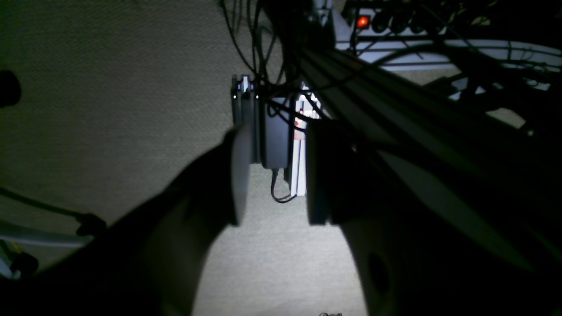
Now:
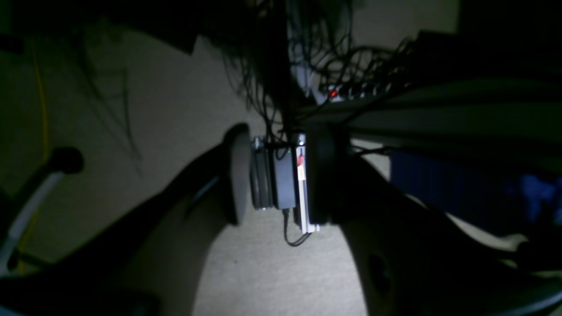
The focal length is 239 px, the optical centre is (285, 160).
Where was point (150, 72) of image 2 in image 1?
out of view
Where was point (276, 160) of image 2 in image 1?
[268, 117]
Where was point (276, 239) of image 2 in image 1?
[262, 193]
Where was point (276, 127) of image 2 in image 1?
[273, 64]
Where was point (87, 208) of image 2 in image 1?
[38, 142]
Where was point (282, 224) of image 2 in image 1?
[270, 181]
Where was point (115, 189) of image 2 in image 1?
[67, 125]
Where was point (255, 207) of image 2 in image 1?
hidden
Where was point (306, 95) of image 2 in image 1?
[322, 23]
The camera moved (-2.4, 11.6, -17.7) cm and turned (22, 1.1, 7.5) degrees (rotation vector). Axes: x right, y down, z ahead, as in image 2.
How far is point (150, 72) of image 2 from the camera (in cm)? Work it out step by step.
Same point in image 1: out of view, so can't triangulate
Depth by eye ≈ 70.0 cm
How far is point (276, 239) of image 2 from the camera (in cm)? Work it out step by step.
Same point in image 1: (262, 193)
Lens distortion: small
Corrected for the turn = (262, 193) rotated by (-22, -1.1, -7.5) degrees = (265, 301)
Parallax in y = 301 − 239 = 62 px
Pixels from centre = 301 − 160 = 141 px
Depth = (focal length × move down − pixels from centre × move ahead) ÷ parallax = (239 × 11.6 − 141 × (-17.7)) ÷ 62 = (2772.4 − (-2495.7)) ÷ 62 = 5268.1 ÷ 62 = 85.0 cm
